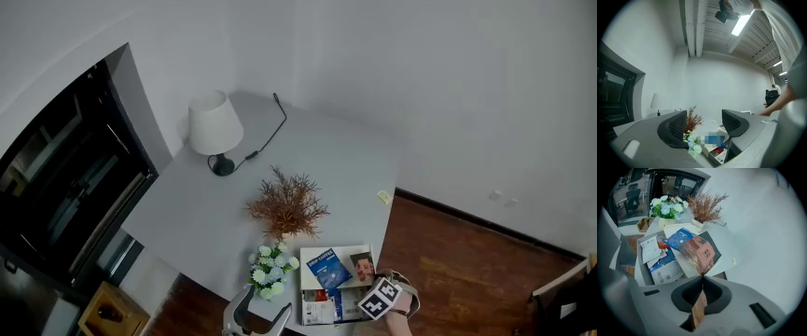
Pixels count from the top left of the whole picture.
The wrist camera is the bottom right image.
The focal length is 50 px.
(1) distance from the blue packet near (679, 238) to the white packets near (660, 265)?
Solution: Roughly 12 centimeters.
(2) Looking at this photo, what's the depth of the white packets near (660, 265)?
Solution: Roughly 14 centimeters.
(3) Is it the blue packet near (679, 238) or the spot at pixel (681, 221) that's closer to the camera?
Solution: The blue packet near (679, 238).
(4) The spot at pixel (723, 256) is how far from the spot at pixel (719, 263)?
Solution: Roughly 8 centimeters.
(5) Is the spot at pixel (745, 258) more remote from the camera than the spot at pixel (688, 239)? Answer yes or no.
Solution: Yes.
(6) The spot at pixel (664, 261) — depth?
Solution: Roughly 15 centimeters.
